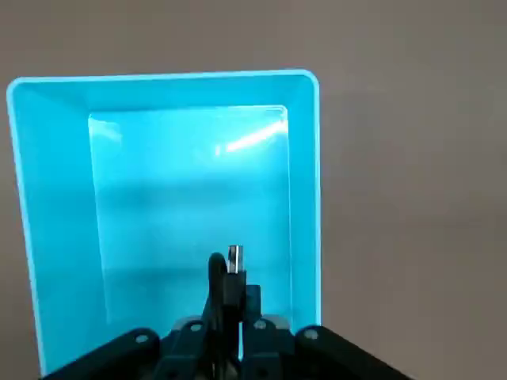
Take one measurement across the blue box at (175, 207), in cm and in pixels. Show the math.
Actual span: about 24.4 cm
Edges: (23, 227), (319, 189)
Apparent span = sqrt((319 - 23)^2 + (227 - 189)^2) = 298 px
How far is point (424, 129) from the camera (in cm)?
33.6
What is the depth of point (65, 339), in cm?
29.0
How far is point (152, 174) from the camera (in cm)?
33.5
